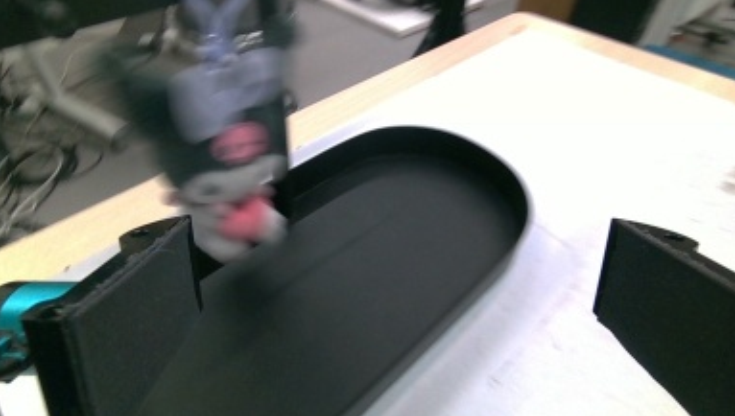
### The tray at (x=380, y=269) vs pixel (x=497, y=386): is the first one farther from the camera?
yes

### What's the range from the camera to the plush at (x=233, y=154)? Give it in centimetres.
19.0 centimetres

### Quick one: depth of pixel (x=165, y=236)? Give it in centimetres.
7.9 centimetres

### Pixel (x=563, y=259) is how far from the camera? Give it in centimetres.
29.8 centimetres

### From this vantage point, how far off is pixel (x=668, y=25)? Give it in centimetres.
169.0 centimetres

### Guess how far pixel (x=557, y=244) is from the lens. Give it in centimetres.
30.7 centimetres

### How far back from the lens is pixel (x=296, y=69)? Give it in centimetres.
178.6 centimetres

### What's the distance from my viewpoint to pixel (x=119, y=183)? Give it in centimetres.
126.7 centimetres

